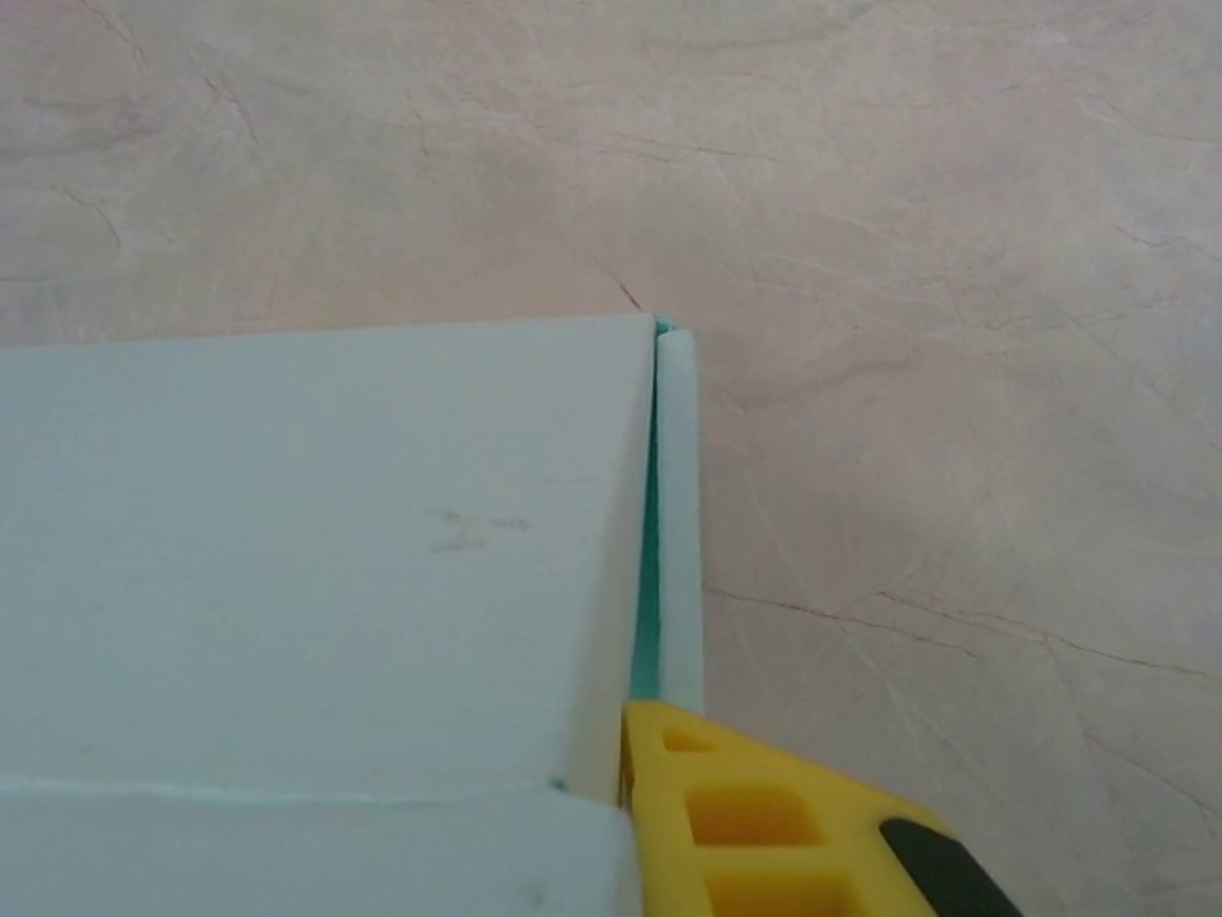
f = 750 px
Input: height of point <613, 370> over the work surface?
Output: 49mm
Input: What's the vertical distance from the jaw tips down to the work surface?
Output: 46mm
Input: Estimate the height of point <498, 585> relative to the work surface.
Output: 68mm
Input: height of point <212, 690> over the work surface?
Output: 74mm
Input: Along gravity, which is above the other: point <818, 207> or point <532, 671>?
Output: Point <532, 671>
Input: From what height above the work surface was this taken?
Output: 143mm
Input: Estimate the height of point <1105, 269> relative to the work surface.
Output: 0mm
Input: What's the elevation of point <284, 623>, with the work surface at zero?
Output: 70mm
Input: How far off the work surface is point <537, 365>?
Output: 49mm
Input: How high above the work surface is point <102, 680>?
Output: 74mm
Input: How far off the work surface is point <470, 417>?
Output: 54mm
